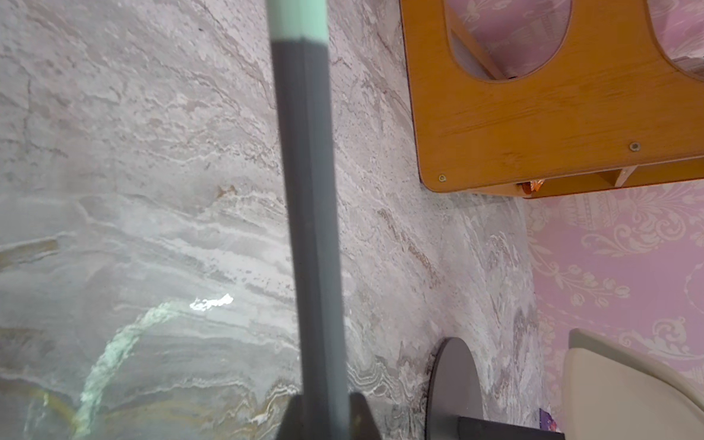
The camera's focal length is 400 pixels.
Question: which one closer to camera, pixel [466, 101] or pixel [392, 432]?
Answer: Measured from the camera, the closer of pixel [466, 101] and pixel [392, 432] is pixel [392, 432].

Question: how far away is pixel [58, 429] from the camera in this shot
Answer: The z-distance from the camera to pixel [58, 429] is 111 mm.

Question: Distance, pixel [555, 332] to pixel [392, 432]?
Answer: The vector from pixel [555, 332] to pixel [392, 432] has a length of 697 mm.

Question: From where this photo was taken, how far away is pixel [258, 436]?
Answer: In camera coordinates, pixel [258, 436] has a depth of 174 mm.

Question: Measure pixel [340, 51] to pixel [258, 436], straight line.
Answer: A string stretched from pixel [340, 51] to pixel [258, 436] would measure 215 mm.

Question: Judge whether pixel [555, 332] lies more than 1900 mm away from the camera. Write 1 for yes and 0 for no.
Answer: 0

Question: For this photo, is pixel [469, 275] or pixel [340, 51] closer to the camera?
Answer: Weighing pixel [469, 275] against pixel [340, 51] for camera distance, the nearer is pixel [340, 51].

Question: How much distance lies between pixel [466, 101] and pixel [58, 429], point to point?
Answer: A string stretched from pixel [466, 101] to pixel [58, 429] would measure 323 mm.

